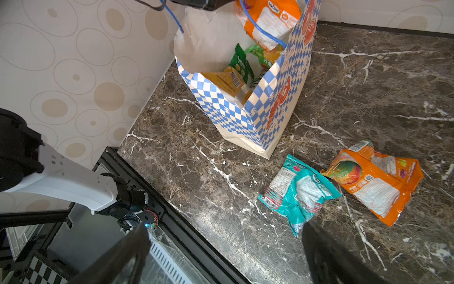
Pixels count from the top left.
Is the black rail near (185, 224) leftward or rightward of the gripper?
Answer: The answer is left.
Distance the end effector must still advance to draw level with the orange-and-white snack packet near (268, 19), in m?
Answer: Close to 0.258 m.
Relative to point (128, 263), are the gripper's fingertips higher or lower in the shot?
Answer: The gripper's fingertips are higher in the shot.
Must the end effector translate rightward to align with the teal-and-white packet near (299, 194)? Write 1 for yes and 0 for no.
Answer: 1
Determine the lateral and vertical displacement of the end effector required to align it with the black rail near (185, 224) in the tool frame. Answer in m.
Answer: The alignment correction needed for the black rail near (185, 224) in the gripper's frame is 0.120 m left and 0.322 m down.
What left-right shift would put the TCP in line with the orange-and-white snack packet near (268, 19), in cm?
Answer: 6.7 cm right, approximately.
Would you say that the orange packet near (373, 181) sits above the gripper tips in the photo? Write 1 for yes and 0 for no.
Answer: 1.
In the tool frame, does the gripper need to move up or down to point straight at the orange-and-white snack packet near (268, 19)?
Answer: It's up in the gripper's frame.
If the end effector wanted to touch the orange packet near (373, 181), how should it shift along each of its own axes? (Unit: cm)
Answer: The hand-frame displacement from the fingertips to the orange packet near (373, 181) is 28.2 cm right, 11.5 cm down and 18.1 cm forward.
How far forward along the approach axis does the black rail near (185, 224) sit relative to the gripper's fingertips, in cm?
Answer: 25.0 cm in the pointing direction.
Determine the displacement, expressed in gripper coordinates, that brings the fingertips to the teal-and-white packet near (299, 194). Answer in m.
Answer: You'd move 0.164 m right, 0.172 m down and 0.208 m forward.
